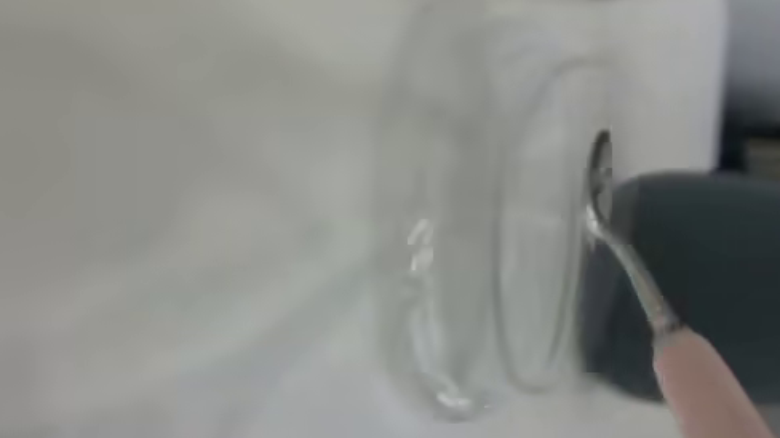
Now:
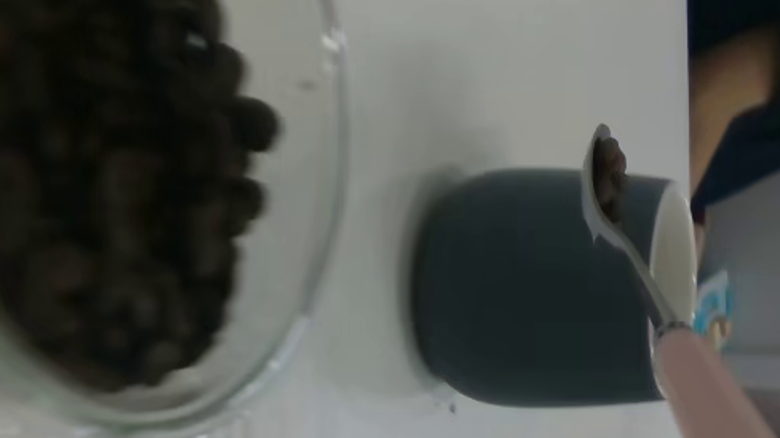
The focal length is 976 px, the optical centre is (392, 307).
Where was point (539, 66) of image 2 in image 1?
[656, 150]
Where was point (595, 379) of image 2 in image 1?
out of view
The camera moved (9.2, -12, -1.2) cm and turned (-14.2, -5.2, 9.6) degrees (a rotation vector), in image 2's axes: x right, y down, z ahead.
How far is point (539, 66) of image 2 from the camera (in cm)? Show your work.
Same point in image 1: (656, 150)
Lens distortion: small
Corrected for the turn = (656, 150) rotated by (14.2, 5.2, -9.6) degrees = (725, -179)
Shift in y = -179 − 66 = -245 px
Pixels from centre = -179 − 307 = -486 px
Depth = (focal length × move down − pixels from centre × move ahead) / shift = (976 × (-12) − (-486) × (-1.2)) / (-245) = (-11712 − 583.2) / (-245) = -12295.2 / (-245) = 50.2 cm
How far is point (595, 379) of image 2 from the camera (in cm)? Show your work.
Same point in image 1: out of view, so can't triangulate
Depth by eye ≈ 33.7 cm
